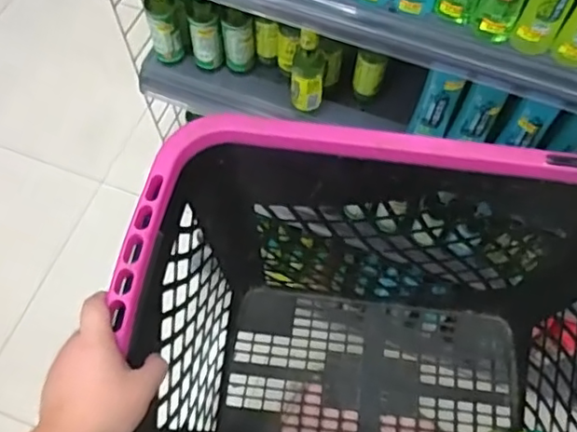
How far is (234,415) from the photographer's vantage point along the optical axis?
35.52 inches

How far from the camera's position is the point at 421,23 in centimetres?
55.0

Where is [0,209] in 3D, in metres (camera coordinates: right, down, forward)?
(-0.893, -0.022, 1.878)

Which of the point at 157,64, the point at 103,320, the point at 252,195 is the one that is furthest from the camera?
the point at 157,64

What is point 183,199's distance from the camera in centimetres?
64.0

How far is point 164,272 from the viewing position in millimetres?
619

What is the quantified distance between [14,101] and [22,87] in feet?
0.164

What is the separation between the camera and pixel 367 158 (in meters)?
0.610

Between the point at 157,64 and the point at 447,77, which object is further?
the point at 157,64

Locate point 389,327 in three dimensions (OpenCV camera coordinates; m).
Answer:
(0.165, 0.180, 0.959)

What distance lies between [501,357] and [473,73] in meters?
0.519

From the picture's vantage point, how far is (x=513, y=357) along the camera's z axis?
3.041 ft

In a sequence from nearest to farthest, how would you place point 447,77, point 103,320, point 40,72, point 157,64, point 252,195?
point 103,320 < point 447,77 < point 252,195 < point 157,64 < point 40,72

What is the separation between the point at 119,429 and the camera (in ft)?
1.530

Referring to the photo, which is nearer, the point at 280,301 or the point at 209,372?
the point at 209,372

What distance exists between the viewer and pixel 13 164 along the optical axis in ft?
6.226

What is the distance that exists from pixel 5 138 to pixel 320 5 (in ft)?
5.293

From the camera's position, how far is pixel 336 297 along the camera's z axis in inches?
38.89

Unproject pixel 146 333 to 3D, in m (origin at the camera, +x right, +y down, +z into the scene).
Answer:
(-0.137, 0.114, 0.589)

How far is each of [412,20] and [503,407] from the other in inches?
25.35

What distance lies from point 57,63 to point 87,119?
0.203m

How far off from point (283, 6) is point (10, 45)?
5.102 ft
